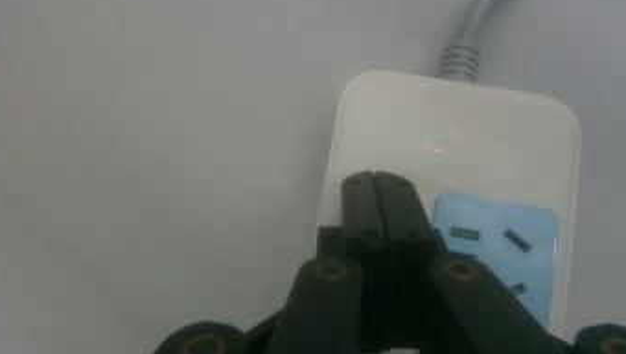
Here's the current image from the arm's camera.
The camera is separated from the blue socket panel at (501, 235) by 105 mm.
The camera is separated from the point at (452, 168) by 110 mm.
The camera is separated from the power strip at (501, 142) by 110 mm.
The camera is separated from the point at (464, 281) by 67 mm.
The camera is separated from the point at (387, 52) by 147 mm.
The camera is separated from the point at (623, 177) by 133 mm.
